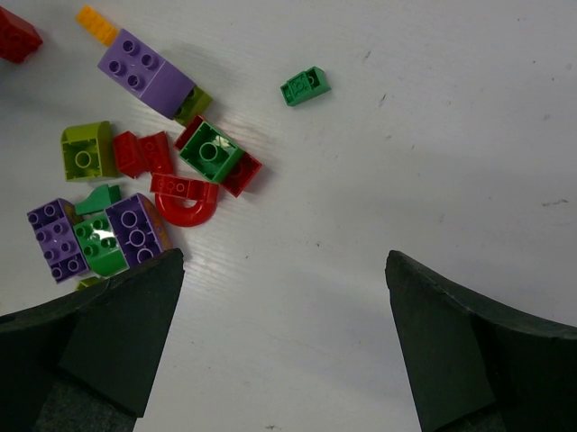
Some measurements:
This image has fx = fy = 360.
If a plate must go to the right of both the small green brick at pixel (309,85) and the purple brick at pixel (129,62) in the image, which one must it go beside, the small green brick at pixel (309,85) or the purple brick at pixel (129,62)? The small green brick
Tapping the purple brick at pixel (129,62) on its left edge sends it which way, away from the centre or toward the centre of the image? Toward the centre
